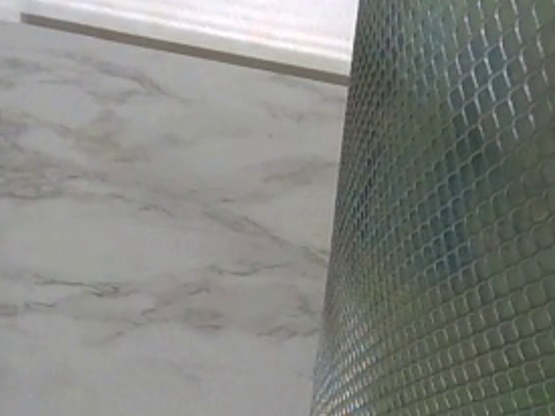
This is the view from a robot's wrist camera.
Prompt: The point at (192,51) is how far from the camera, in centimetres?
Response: Maybe 49.7 cm.

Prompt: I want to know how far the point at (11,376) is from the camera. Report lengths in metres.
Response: About 0.253 m from the camera.

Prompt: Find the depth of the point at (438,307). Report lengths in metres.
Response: Roughly 0.129 m.

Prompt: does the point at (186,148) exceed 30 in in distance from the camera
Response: No

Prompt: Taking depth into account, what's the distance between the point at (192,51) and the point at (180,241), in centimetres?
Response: About 20.5 cm.

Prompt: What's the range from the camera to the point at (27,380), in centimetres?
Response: Its depth is about 25.2 cm.

